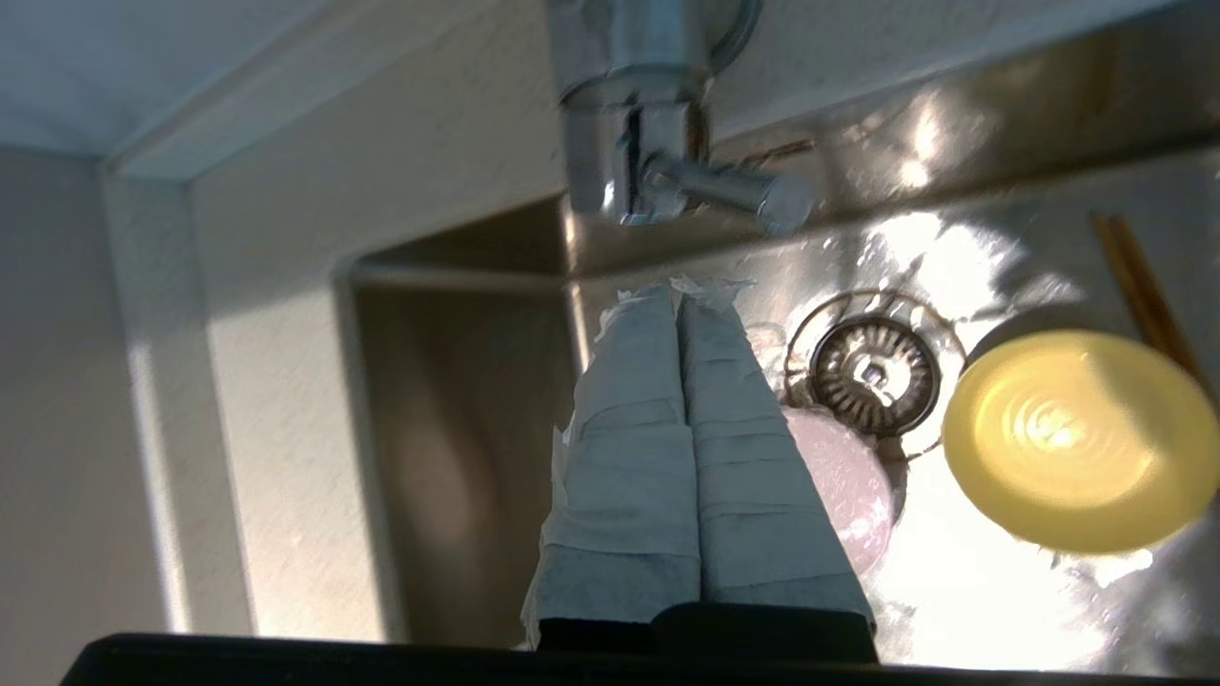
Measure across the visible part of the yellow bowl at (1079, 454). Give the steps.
Real size ≈ 12.6 cm
Edges: (1075, 553), (1085, 331)
Size in pixels = sqrt((1085 - 1075)^2 + (553 - 331)^2) = 222 px
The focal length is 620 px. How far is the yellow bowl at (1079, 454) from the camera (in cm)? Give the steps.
Depth = focal length * real size / size in pixels = 620 * 12.6 / 222 = 35.2 cm
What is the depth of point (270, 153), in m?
0.391
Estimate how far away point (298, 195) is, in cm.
38.5
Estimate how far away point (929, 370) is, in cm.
39.4
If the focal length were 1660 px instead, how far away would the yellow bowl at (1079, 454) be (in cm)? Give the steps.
Depth = focal length * real size / size in pixels = 1660 * 12.6 / 222 = 94.2 cm
